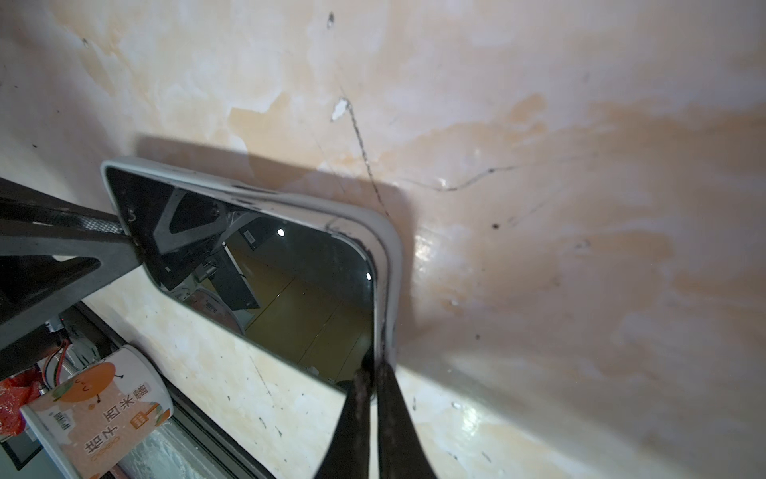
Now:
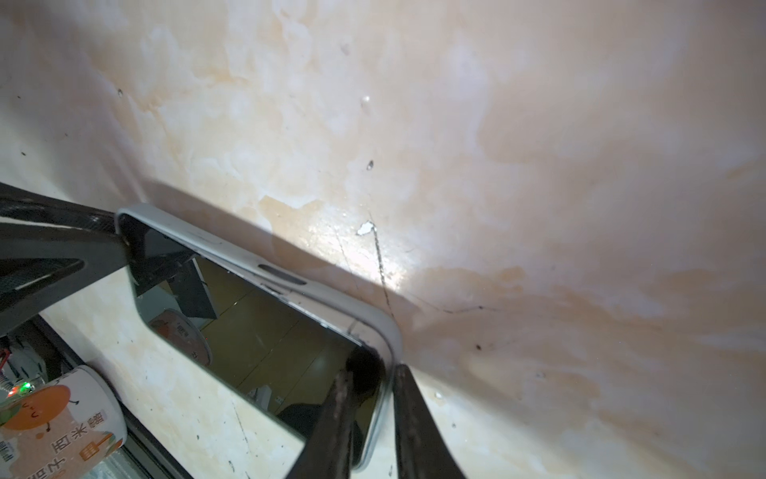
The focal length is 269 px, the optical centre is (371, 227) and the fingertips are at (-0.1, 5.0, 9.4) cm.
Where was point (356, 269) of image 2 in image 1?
[339, 167]
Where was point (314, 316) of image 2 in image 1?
[287, 218]
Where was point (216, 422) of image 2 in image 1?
[240, 380]
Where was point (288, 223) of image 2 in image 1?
[260, 134]
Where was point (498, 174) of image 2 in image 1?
out of view
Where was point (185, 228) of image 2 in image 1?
[161, 166]
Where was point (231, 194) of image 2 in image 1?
[201, 120]
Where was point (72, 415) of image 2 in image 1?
[118, 387]
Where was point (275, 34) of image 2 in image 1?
out of view
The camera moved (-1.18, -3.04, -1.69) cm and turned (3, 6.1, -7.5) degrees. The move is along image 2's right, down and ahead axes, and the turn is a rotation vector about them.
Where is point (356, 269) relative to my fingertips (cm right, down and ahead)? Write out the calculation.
In image 1: (339, 167)
Lens distortion: small
Corrected for the turn = (339, 167) rotated by (-3, -6.1, 7.5) degrees = (317, 175)
Shift in y = 175 − 269 = -94 px
Pixels from centre = 175 − 227 = -52 px
Depth = (focal length × move down − pixels from centre × move ahead) ÷ shift = (269 × (-3.04) − (-52) × (-1.69)) ÷ (-94) = (-817.76 − 87.88) ÷ (-94) = -905.64 ÷ (-94) = 9.6 cm
Right of the camera = (x − centre x) × depth ÷ focal length = (356 − 371) × 9.6 ÷ 269 = -0.5 cm
Down from the camera = (y − centre y) × depth ÷ focal length = (269 − 227) × 9.6 ÷ 269 = 1.5 cm
From the fingertips = (right, down, depth) − fingertips = (-0.5, 1.5, 9.6) − (-0.1, 5.0, 9.4) = (-0.4, -3.5, 0.2) cm
Between the fingers? no
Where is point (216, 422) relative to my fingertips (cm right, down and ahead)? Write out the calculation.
In image 1: (240, 380)
Lens distortion: small
Corrected for the turn = (240, 380) rotated by (-3, -6.1, 7.5) degrees = (175, 388)
Shift in x = 175 − 216 = -41 px
Pixels from centre = 175 − 371 = -196 px
Depth = (focal length × move right − pixels from centre × move ahead) ÷ shift = (269 × (-1.18) − (-196) × (-1.69)) ÷ (-41) = (-317.42 − 331.24) ÷ (-41) = -648.66 ÷ (-41) = 15.8 cm
Right of the camera ≈ -9.1 cm
Down from the camera ≈ 10.8 cm
From the fingertips = (right, down, depth) − fingertips = (-9.1, 10.8, 15.8) − (-0.1, 5.0, 9.4) = (-9.0, 5.8, 6.4) cm
Between the fingers? no
